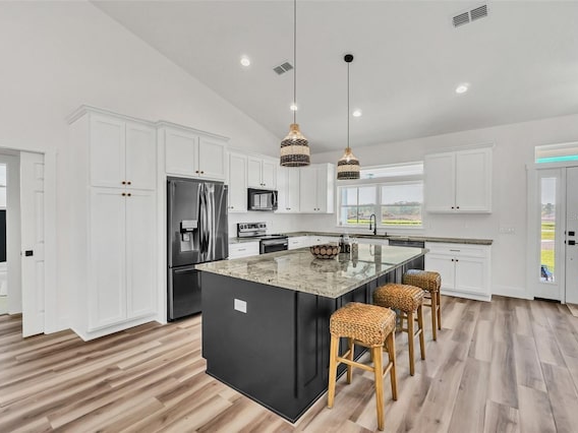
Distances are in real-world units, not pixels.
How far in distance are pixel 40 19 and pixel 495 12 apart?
4.91 m

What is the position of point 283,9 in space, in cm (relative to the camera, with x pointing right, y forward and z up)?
(-7, 327, 235)

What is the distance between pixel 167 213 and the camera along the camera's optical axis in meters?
3.57

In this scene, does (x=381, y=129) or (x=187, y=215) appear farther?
(x=381, y=129)

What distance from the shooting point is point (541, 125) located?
4532 mm

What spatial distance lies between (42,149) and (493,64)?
5.48 m

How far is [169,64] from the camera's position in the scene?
14.4ft

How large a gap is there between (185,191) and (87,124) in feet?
4.14

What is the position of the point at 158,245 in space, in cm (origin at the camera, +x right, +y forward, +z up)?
(-167, 362, -37)

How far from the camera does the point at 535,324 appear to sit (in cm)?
362

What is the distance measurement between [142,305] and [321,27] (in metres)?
4.01

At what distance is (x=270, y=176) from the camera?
5.75 meters

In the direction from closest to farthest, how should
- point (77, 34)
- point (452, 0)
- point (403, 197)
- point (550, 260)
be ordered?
point (452, 0) < point (77, 34) < point (550, 260) < point (403, 197)

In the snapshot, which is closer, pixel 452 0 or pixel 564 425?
pixel 564 425

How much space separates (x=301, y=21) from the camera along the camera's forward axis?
3.39 meters

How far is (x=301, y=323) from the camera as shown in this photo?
6.37 feet

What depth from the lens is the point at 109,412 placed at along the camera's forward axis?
1980mm

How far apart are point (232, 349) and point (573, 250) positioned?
17.0 feet

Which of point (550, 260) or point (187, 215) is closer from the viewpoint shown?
point (187, 215)

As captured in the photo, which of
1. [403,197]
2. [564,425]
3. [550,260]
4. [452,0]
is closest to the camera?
[564,425]

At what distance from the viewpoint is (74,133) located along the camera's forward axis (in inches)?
131

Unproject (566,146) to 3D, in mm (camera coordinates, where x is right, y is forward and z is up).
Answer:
(4184, 4479, 1052)

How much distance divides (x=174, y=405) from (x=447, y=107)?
16.7 ft
